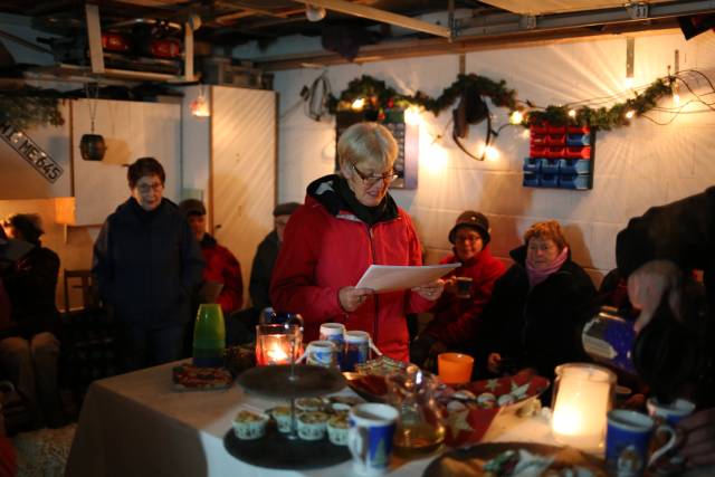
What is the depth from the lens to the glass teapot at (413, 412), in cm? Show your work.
Edges: (409, 364), (422, 452)
Physical size across the view: about 19.6 cm
Size in the image = sqrt((422 - 409)^2 + (452 - 364)^2) = 89 px
Focal length: about 690 px
Distance = focal length * physical size / size in the image = 690 * 19.6 / 89 = 152.0 cm
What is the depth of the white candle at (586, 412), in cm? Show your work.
Edges: (582, 363), (582, 450)
Physical size across the view: about 19.2 cm
Size in the image = 450 - 363 = 87 px
Distance = focal length * physical size / size in the image = 690 * 19.2 / 87 = 152.3 cm
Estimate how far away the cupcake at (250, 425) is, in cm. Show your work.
Edges: (231, 424), (267, 424)
Physical size across the view: about 7.6 cm
Size in the image = 267 - 231 = 36 px
Distance = focal length * physical size / size in the image = 690 * 7.6 / 36 = 145.7 cm
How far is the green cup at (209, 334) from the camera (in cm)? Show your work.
Edges: (209, 303), (208, 366)
Physical size across the view: about 18.3 cm
Size in the image = sqrt((209 - 208)^2 + (366 - 303)^2) = 63 px
Distance = focal length * physical size / size in the image = 690 * 18.3 / 63 = 200.4 cm
